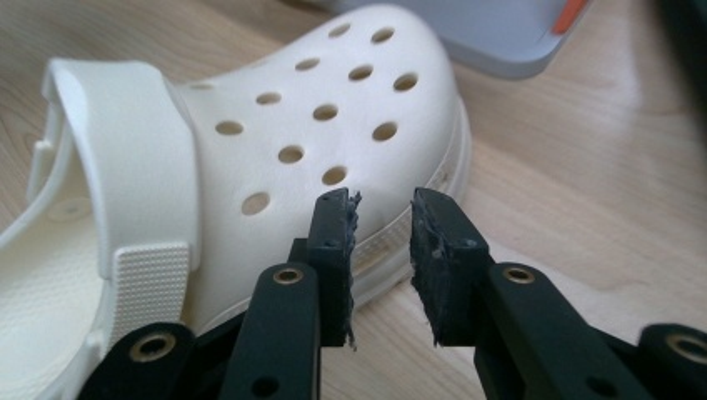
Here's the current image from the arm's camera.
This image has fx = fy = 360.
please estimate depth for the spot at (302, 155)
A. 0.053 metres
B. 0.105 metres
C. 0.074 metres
B.

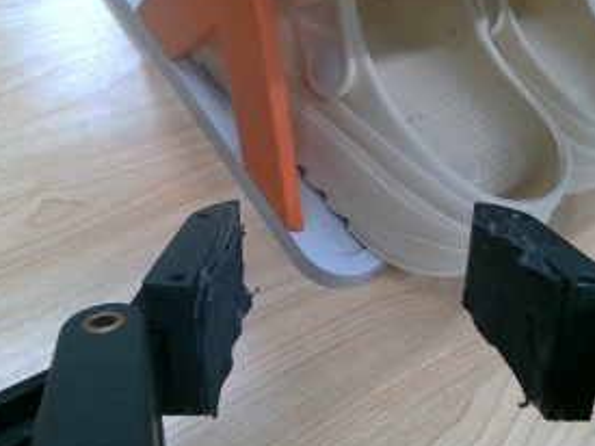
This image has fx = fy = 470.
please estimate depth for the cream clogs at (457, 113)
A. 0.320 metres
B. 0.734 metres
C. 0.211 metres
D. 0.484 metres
C.

